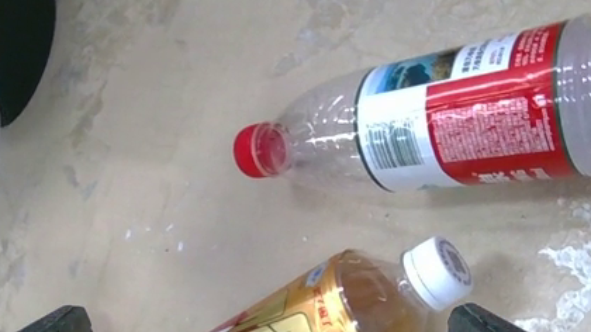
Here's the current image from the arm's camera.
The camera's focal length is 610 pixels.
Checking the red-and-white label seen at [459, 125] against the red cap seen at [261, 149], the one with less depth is the red-and-white label.
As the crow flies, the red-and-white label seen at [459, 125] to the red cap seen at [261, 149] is 13.1 cm.
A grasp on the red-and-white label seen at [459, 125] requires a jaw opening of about 5.7 cm.
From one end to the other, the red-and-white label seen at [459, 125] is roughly 8.5 cm.
